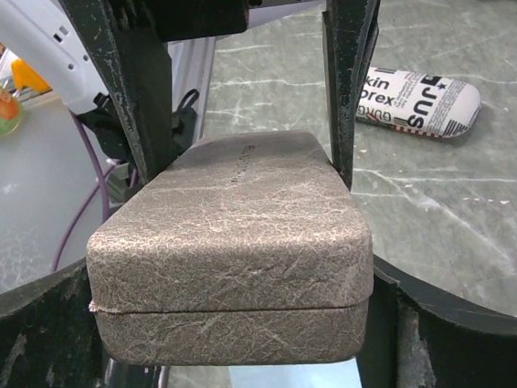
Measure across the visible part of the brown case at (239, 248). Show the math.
Actual size ≈ 6.4 cm
Edge pixels: (88, 254), (371, 244)
Size in the image = √((371 − 88)² + (254 − 244)²) = 283 px
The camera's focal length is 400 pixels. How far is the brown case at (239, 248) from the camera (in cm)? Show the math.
Depth = focal length × actual size / size in the image = 400 × 6.4 / 283 = 9.0 cm
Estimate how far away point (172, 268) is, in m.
0.089
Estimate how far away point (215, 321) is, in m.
0.091
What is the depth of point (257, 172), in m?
0.134
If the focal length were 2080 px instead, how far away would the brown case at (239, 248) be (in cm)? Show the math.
Depth = focal length × actual size / size in the image = 2080 × 6.4 / 283 = 47.0 cm
